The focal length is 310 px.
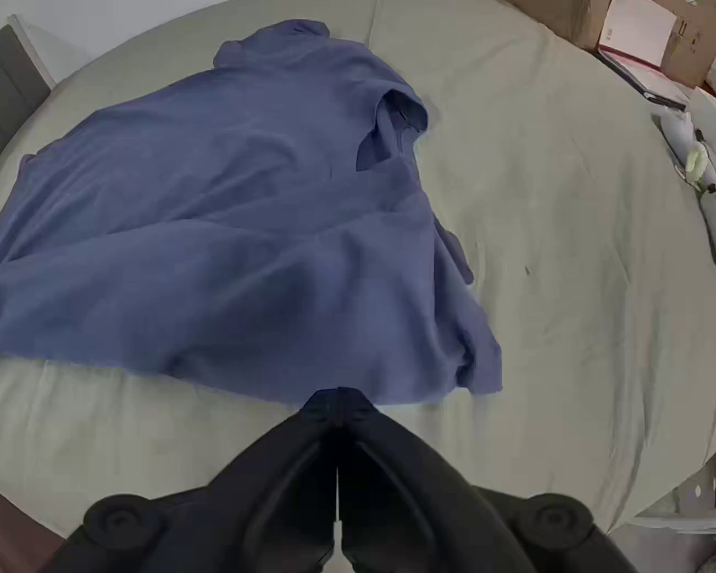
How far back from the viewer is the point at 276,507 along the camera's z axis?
5.7cm

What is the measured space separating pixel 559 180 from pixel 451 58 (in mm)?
218

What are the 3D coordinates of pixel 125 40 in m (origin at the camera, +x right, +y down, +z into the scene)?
(-0.765, -0.810, 0.615)

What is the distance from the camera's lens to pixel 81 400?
15.7cm

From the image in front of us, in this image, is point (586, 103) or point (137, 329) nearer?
point (137, 329)

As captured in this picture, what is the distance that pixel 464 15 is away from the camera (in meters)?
0.391

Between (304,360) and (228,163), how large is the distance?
18.0cm

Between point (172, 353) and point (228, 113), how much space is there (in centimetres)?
25.2

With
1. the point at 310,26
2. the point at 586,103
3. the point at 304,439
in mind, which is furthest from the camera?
the point at 310,26

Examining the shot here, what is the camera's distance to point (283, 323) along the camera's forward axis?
0.154 metres

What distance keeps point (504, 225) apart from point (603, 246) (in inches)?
3.34

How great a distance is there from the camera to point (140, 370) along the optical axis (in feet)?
0.519

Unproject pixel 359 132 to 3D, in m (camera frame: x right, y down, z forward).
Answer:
(0.003, -0.127, 0.237)

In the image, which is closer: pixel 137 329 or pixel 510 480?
pixel 510 480

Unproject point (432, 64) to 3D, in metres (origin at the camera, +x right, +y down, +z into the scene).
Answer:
(0.092, -0.255, 0.297)

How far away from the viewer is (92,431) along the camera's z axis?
0.147m

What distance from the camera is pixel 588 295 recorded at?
6.79 inches

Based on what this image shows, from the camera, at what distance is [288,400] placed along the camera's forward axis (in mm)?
152

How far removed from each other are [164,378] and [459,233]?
21.0 centimetres

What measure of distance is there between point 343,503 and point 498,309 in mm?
135

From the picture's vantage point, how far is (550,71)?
0.298m

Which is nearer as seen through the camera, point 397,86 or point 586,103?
point 397,86

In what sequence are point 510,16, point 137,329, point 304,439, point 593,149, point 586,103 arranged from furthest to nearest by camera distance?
1. point 510,16
2. point 586,103
3. point 593,149
4. point 137,329
5. point 304,439
